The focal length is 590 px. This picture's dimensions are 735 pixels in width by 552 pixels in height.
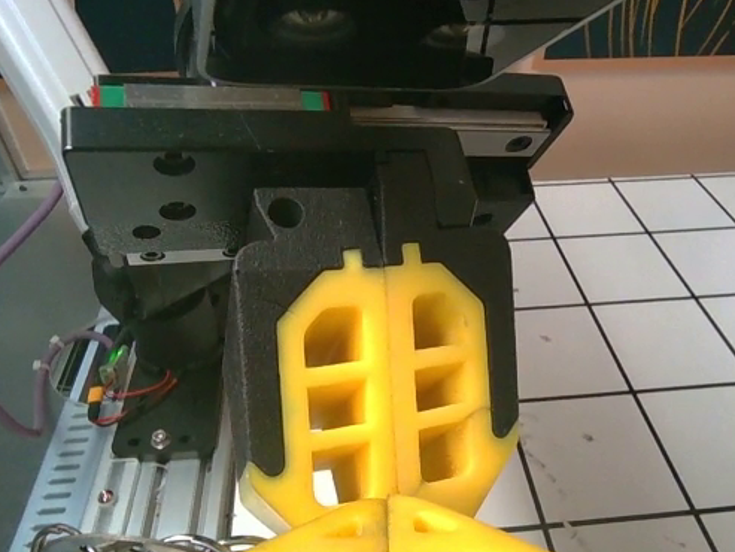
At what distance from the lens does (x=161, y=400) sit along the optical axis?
43.3 centimetres

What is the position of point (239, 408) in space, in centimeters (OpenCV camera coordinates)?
(-2.2, 2.3, 10.1)

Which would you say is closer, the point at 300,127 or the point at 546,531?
the point at 300,127

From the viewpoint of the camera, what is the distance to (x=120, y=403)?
437 millimetres

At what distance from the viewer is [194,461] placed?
40.1 centimetres

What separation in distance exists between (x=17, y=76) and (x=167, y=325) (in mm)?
176

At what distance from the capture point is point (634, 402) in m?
0.44

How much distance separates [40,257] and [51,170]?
0.517 ft

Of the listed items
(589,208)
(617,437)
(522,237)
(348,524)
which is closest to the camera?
(348,524)

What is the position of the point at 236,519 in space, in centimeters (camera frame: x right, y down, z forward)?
(-8.4, 15.6, 36.8)

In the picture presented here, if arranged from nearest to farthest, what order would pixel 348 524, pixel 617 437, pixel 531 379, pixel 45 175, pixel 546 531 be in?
pixel 348 524
pixel 546 531
pixel 617 437
pixel 531 379
pixel 45 175

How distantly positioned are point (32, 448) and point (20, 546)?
0.250 ft

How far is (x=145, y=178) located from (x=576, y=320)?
1.513 ft

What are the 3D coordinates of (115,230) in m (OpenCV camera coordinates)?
(-0.050, -0.009, 0.118)

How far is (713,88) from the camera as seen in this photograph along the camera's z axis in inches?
27.62

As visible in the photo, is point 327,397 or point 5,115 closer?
point 327,397

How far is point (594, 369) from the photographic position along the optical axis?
46.3 centimetres

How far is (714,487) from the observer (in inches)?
15.02

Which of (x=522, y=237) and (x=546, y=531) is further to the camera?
(x=522, y=237)

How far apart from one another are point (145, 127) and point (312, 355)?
0.05 metres

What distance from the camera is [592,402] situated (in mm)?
438

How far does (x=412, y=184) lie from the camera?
11.2 centimetres

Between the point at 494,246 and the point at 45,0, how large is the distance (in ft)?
1.15
